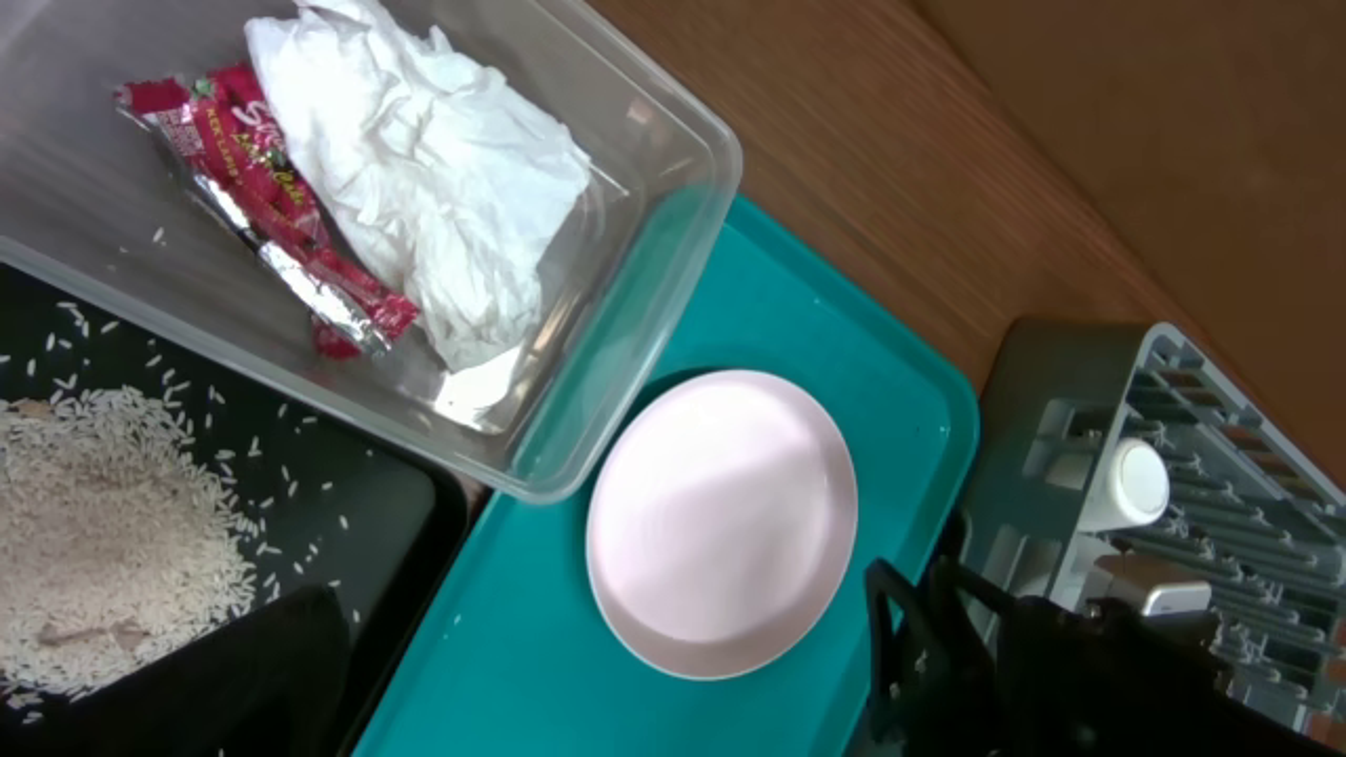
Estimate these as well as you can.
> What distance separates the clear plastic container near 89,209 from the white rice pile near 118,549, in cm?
14.7
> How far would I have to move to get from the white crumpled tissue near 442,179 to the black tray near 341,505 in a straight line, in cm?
16.6
